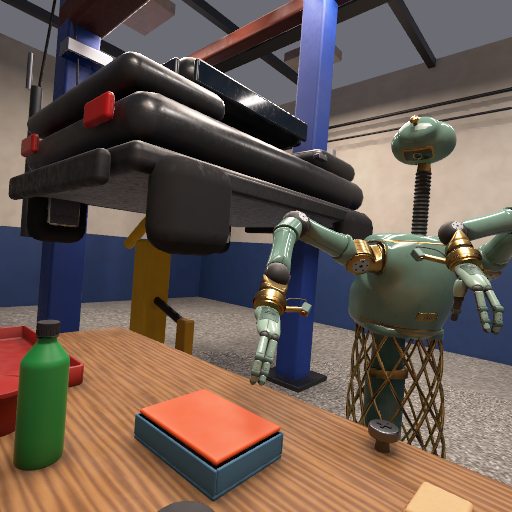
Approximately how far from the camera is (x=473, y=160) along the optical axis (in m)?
4.849

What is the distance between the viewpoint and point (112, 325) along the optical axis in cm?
499.1

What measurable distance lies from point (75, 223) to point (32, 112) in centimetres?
175.3

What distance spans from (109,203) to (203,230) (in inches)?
66.95

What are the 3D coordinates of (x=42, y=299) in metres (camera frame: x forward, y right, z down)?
(3.933, -2.462, 0.502)

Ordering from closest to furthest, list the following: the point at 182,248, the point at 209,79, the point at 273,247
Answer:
the point at 273,247 → the point at 182,248 → the point at 209,79

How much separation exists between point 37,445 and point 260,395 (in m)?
0.486

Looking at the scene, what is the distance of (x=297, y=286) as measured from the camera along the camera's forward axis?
3.222 metres

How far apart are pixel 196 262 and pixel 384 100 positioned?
543.7cm

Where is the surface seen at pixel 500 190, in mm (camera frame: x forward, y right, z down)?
(4624, 3315, -888)

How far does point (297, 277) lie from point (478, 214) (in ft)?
10.608

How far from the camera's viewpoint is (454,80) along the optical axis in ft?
16.595

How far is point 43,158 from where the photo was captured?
8.162 ft

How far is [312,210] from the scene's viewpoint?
2.643 m

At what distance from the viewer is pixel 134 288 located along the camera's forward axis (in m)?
2.989

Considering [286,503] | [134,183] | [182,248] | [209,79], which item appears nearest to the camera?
[286,503]

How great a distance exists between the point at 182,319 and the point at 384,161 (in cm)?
457.8

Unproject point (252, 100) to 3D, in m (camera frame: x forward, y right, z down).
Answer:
(2.460, -0.025, -1.122)

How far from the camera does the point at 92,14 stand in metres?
3.641

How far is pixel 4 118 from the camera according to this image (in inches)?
217.82

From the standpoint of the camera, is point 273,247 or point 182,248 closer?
point 273,247

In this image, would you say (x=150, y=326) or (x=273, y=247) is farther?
(x=150, y=326)

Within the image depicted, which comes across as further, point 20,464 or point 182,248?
point 182,248
